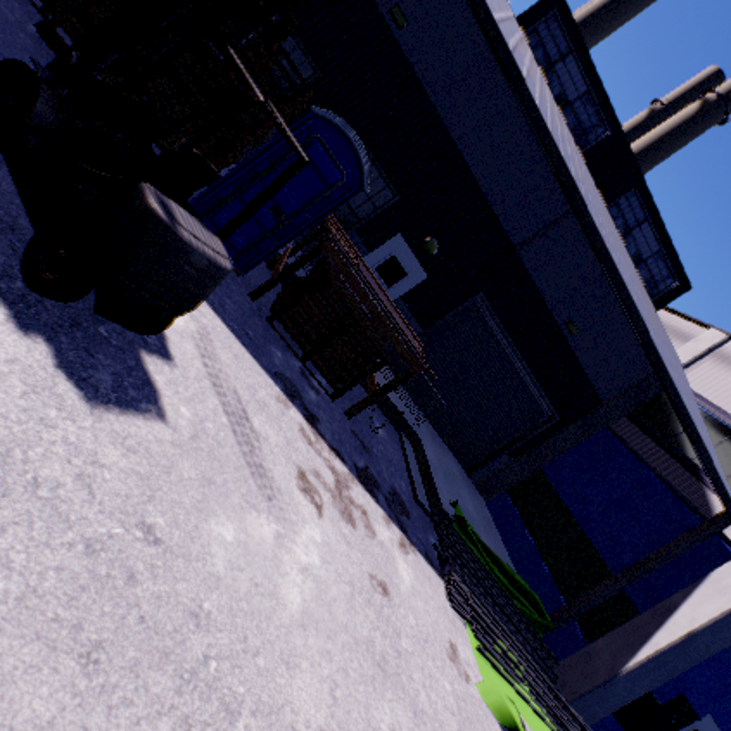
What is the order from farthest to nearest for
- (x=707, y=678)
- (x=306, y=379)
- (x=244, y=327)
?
1. (x=707, y=678)
2. (x=306, y=379)
3. (x=244, y=327)

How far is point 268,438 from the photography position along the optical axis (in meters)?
6.63

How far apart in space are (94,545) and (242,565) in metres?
1.44

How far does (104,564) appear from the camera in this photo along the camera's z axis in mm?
3377

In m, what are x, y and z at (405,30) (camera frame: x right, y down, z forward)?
(1.02, -8.15, 13.60)

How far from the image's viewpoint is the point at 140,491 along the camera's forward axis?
406 cm

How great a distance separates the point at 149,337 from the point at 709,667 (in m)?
13.4

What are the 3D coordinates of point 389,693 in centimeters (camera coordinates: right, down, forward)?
(25, 323, 536)

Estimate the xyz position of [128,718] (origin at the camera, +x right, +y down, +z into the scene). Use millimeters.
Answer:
(-1191, 1797, 2888)

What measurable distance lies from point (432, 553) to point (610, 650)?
5356 millimetres

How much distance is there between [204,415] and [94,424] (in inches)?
61.0

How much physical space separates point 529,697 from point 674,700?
5114 millimetres

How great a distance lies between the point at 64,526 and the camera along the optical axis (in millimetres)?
3306

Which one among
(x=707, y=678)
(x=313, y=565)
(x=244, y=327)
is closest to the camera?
(x=313, y=565)

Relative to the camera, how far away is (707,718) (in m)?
12.3

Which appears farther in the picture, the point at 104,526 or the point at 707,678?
the point at 707,678

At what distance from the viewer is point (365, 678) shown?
16.9 feet

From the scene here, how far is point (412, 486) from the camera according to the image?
11.6 m

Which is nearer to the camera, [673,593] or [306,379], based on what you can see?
[306,379]

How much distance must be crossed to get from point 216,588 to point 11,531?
5.08 feet

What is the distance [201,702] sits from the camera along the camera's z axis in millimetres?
3340

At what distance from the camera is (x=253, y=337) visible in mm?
8417

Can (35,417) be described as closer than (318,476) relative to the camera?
Yes
